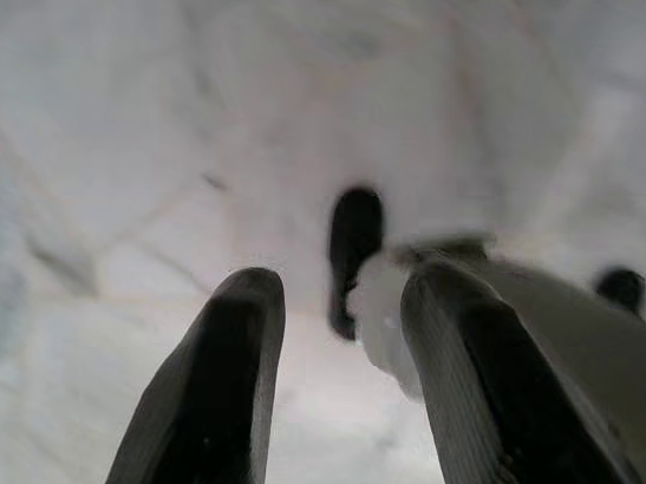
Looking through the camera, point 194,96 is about 614mm away.
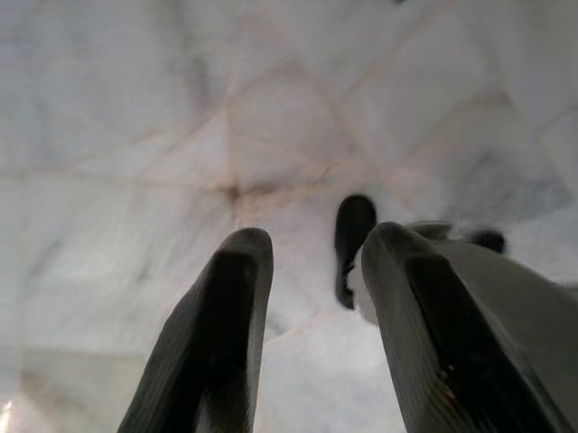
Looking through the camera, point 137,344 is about 667mm away.
